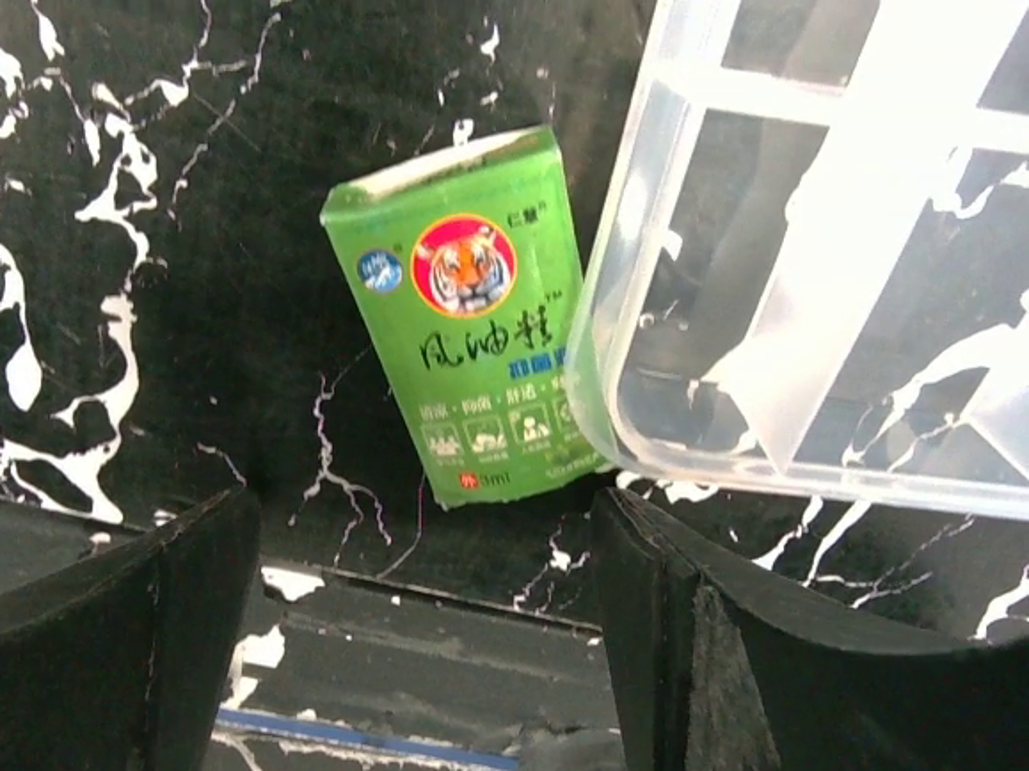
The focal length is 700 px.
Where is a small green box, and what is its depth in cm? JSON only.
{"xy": [454, 238], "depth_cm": 9.8}
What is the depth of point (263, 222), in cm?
11.7
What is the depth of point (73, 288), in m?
0.124
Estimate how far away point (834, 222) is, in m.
0.116
